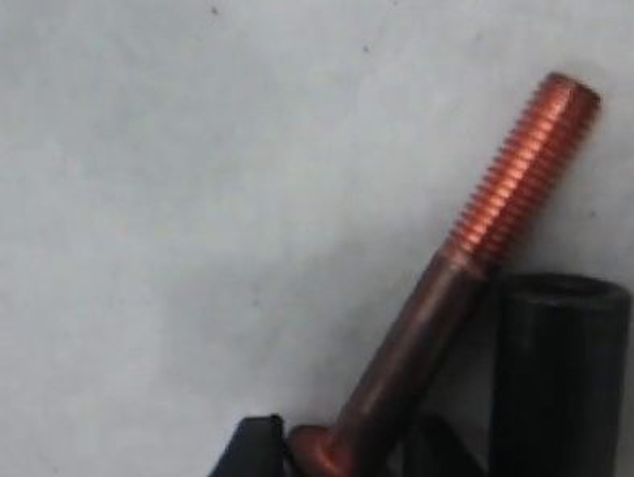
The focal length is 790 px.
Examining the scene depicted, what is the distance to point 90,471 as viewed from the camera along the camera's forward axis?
0.463 ft

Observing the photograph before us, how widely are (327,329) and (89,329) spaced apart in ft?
0.136

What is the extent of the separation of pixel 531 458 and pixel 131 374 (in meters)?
0.069

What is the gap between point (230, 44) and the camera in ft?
0.405

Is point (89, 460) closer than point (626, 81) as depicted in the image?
No

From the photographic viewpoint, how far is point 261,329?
0.428ft

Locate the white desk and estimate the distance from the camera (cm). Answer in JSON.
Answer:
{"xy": [60, 150], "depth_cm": 13.2}

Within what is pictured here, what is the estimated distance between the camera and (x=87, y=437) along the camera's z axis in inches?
5.52

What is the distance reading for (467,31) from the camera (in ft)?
0.382

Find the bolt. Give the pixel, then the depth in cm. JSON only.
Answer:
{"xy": [464, 287], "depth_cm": 11.1}

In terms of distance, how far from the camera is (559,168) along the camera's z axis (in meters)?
0.109

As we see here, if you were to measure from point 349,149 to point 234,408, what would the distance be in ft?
0.158

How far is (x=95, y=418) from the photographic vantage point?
0.139 meters

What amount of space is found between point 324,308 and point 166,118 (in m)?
0.039

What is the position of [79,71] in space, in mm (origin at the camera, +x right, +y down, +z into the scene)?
(-38, -27, 129)

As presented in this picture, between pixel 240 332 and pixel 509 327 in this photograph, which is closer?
pixel 509 327

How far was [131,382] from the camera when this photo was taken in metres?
0.137

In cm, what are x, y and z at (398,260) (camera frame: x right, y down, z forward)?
(1.3, 0.3, 12.4)
